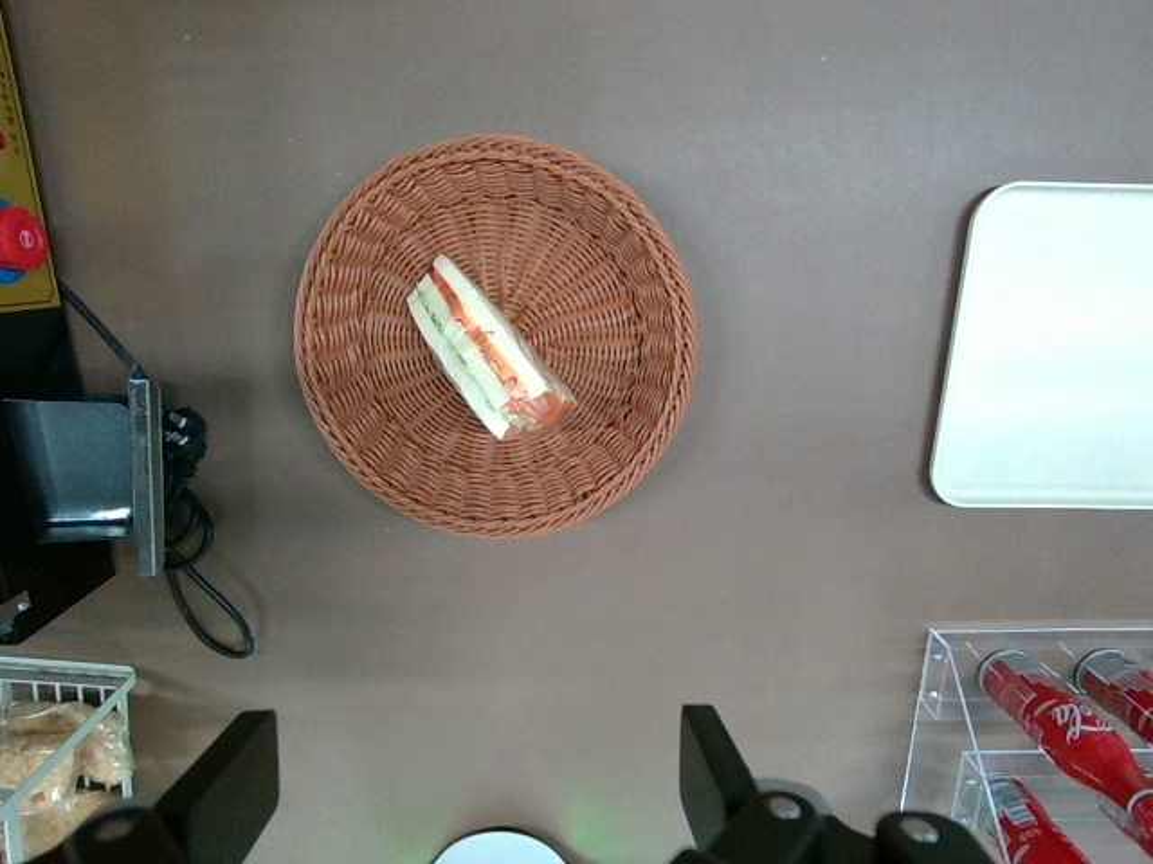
Is the 0.6 meters opening of the gripper wide enough for the basket at pixel (x=361, y=306)?
[1] Yes [2] No
Answer:
[1] Yes
Which lateral direction should the basket at pixel (x=361, y=306) be displaced in so that it is horizontally centred in the frame, the camera remaining stationary?
[1] right [2] left
Answer:
[1] right
